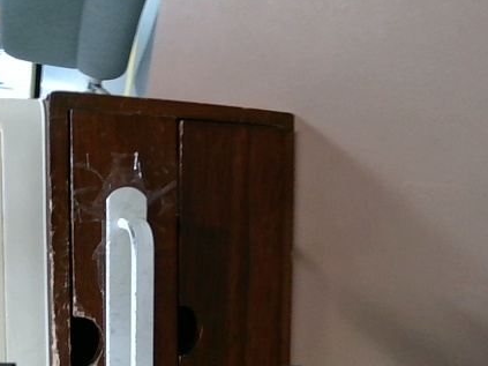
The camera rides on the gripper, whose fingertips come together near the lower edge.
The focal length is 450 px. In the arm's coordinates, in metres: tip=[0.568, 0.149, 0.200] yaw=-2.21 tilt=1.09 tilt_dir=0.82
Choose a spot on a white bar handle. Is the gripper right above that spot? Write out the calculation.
White bar handle: at (130, 327)
Where the gripper would land: (473, 280)
Offset right in the picture ≈ -0.141 m
Offset up in the picture ≈ -0.041 m
Picture right, in the arm's axes = (cos(yaw), sin(yaw)) = (cos(-2.21), sin(-2.21)) = (-0.597, -0.803)
Picture up, in the arm's axes = (-sin(yaw), cos(yaw)) = (0.803, -0.597)
Move = offset right · picture right + offset up · picture up = -0.141 · (-0.597, -0.803) + (-0.041) · (0.803, -0.597) = (0.051, 0.138) m
Target = tip + move = (0.568, 0.149) + (0.051, 0.138) = (0.619, 0.287) m
Length of the move = √(0.051² + 0.138²) = 0.147 m
Lined up (within 0.02 m)? 0.147 ≥ 0.02, so no
